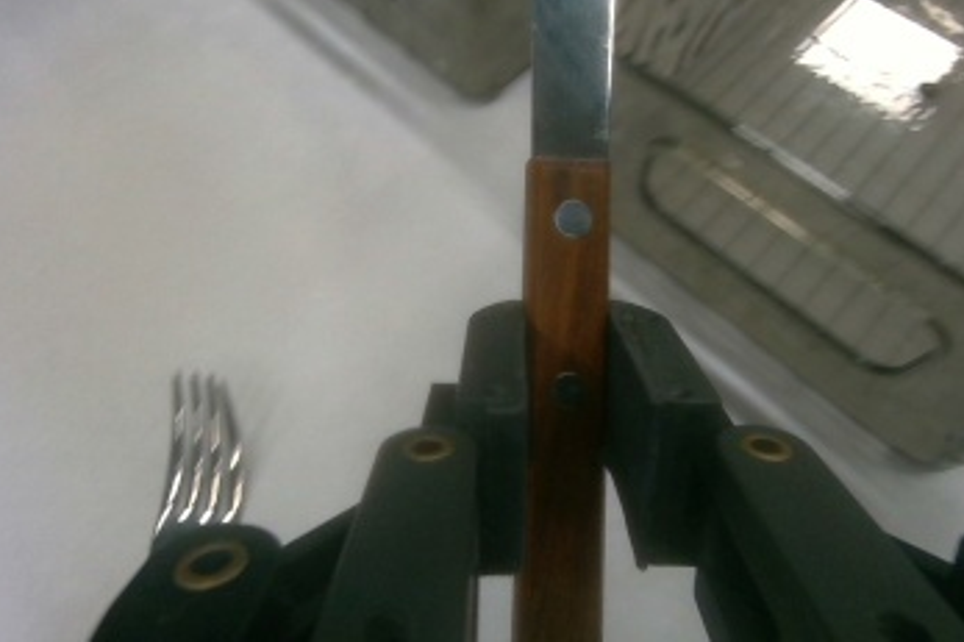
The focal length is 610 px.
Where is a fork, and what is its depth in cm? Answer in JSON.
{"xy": [206, 468], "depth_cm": 18.5}
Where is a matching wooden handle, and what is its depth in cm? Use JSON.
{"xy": [565, 234], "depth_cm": 8.5}
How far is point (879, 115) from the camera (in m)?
0.227
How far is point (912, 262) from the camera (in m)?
0.125
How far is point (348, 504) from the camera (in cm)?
18.0
